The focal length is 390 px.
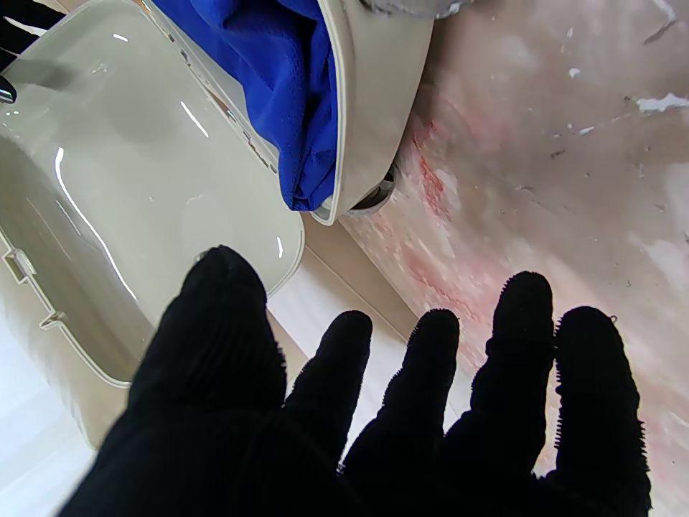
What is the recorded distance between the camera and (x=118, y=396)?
0.408m

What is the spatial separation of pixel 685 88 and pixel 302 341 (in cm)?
42.4

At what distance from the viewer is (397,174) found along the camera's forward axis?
10.84 inches

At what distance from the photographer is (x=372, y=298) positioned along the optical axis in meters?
0.505

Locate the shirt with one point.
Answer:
(272, 79)

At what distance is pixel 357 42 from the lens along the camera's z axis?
0.120 m

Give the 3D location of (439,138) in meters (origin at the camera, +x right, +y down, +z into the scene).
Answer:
(0.052, -0.065, 0.214)

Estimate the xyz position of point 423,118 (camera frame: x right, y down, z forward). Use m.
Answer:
(0.043, -0.077, 0.216)

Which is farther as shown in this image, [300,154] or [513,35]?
[300,154]

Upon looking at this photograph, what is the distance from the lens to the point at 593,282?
0.594 feet

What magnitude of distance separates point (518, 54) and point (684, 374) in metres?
0.155

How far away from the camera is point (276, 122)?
209 mm

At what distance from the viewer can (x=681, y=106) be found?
0.112 metres

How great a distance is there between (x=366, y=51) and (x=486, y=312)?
0.216m

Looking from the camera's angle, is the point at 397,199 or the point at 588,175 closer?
the point at 588,175

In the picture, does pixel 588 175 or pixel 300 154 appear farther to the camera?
pixel 300 154

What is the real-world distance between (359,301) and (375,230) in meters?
0.149

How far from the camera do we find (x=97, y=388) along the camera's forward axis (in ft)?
1.345
